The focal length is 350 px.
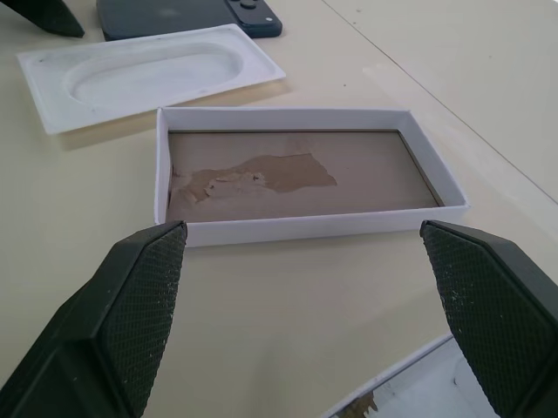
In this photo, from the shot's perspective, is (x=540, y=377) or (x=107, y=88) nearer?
(x=540, y=377)

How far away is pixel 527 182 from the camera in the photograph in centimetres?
26.5

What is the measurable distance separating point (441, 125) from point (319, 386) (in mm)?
248

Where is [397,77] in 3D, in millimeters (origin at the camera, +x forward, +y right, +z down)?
(341, 123, -132)

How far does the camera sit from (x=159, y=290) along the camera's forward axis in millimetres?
78

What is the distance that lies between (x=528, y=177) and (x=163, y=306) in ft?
0.984

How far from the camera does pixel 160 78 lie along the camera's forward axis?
277 mm

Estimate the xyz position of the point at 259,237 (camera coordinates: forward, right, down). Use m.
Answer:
(0.186, -0.008, 0.015)

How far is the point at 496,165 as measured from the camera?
273 mm

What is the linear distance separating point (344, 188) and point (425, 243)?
12.6cm

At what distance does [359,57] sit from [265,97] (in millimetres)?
133

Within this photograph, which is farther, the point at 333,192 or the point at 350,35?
the point at 350,35

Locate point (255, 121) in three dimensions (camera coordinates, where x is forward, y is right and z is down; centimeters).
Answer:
(24.1, -1.3, -6.2)

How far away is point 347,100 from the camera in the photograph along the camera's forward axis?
304mm

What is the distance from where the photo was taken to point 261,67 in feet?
0.967

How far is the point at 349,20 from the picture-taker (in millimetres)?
403

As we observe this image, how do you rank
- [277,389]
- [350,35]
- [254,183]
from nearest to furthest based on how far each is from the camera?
1. [277,389]
2. [254,183]
3. [350,35]

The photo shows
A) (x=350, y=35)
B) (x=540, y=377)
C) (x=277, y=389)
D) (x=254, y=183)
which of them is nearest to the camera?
(x=540, y=377)

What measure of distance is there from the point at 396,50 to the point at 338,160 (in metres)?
0.216

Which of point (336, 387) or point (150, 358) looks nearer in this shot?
point (150, 358)

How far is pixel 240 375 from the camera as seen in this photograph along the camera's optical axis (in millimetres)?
142

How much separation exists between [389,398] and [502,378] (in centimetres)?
9.8

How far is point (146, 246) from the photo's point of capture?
74 mm
